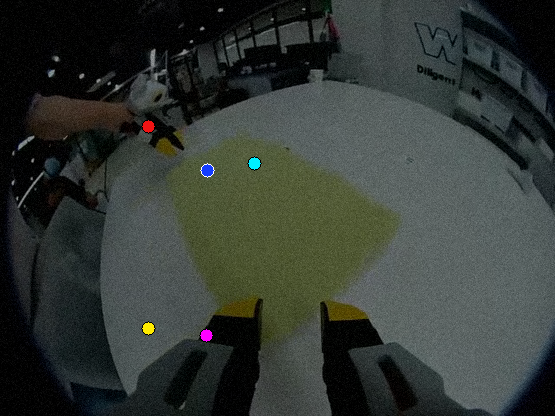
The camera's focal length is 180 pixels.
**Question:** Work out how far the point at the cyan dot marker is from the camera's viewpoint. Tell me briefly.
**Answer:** 31.2cm, roughly.

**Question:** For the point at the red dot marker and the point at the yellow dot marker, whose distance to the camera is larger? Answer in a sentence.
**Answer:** The point at the red dot marker is the farther one.

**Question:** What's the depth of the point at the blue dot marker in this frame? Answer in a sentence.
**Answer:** The camera is 32.4cm from the point at the blue dot marker.

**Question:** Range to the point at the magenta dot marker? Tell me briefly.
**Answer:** Looks like 6.4cm.

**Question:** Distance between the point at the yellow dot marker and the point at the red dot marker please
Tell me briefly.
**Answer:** roughly 36.0cm

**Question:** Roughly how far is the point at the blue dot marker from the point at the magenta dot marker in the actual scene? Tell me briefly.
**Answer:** About 32.0cm, straight-line.

